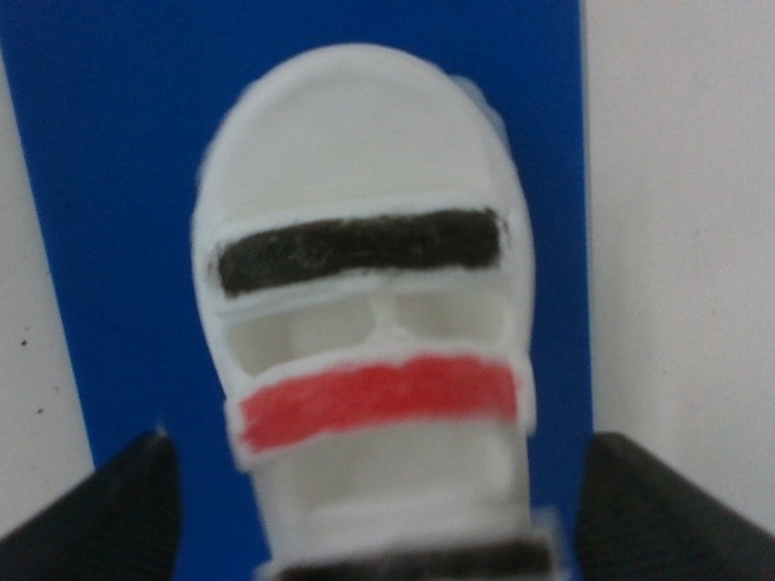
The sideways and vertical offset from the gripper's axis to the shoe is 0.3cm left and 3.3cm up.
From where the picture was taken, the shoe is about 9.1cm away.
